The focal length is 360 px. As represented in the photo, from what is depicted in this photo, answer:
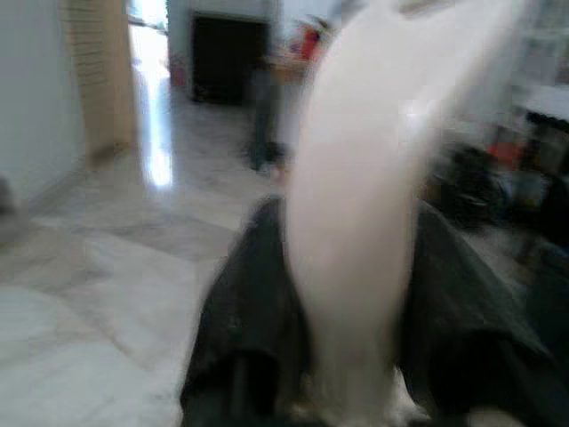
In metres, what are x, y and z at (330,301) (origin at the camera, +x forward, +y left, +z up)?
(0.060, -0.007, -0.015)

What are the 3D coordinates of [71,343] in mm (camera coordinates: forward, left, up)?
(944, 569, -360)

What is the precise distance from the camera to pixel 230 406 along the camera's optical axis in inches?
3.05

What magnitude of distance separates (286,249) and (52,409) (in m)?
1.02

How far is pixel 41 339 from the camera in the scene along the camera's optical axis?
0.95 meters

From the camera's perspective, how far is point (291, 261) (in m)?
0.06

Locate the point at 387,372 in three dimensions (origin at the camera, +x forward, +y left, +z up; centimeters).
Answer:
(6.8, -1.9, -3.1)

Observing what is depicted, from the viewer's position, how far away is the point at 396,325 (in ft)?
0.21

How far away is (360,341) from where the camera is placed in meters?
0.06

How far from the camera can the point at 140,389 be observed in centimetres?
86.2

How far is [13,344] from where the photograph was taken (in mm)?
927

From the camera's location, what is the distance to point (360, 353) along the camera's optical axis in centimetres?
6.4

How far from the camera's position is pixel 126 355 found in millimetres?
930
